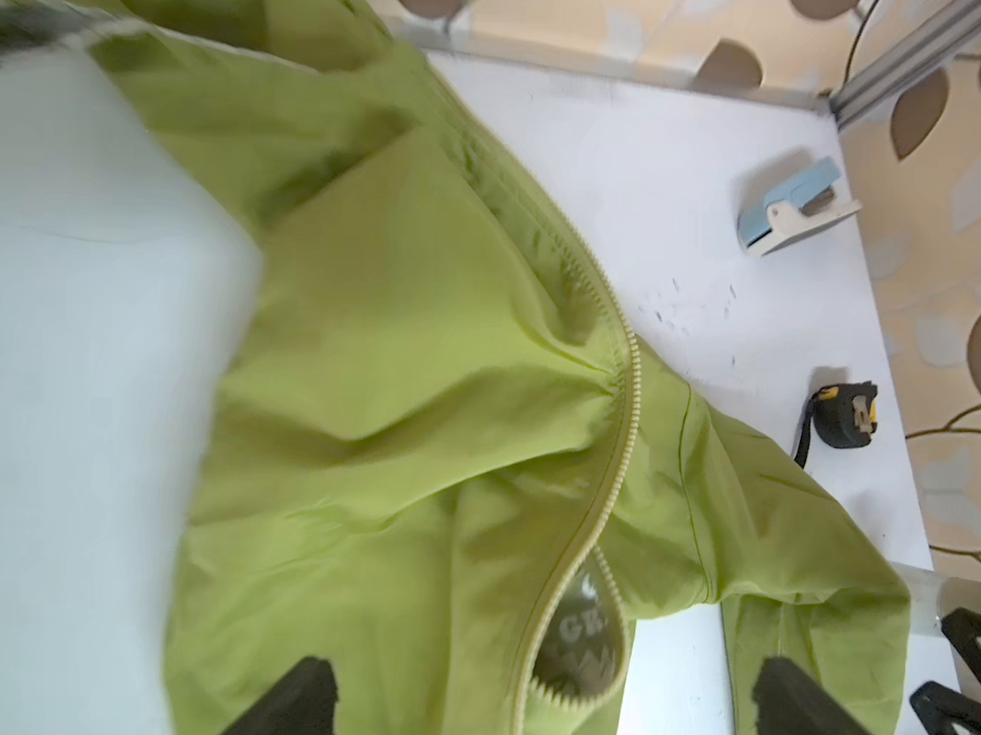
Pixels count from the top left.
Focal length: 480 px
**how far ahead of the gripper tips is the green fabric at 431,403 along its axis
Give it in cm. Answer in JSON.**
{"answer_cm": 16.1}

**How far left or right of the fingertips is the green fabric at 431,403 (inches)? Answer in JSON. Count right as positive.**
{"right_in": -2.2}

